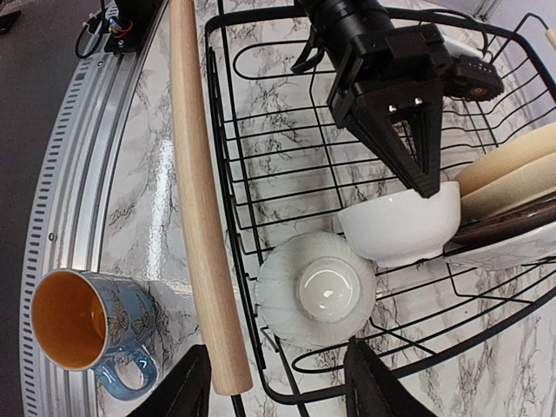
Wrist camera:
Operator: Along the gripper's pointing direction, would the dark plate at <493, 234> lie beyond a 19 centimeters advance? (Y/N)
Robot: N
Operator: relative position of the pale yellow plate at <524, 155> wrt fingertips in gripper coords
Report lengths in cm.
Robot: It needs 21 centimeters right, 4 centimeters up and 12 centimeters forward.
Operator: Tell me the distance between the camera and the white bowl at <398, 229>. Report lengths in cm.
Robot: Somewhere near 20 centimeters.
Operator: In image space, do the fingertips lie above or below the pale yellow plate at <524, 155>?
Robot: The fingertips appear below the pale yellow plate at <524, 155> in the picture.
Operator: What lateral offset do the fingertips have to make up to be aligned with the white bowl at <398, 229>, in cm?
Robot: Approximately 9 centimeters right.
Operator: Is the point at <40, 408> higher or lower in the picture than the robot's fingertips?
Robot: The point at <40, 408> is lower in the picture.
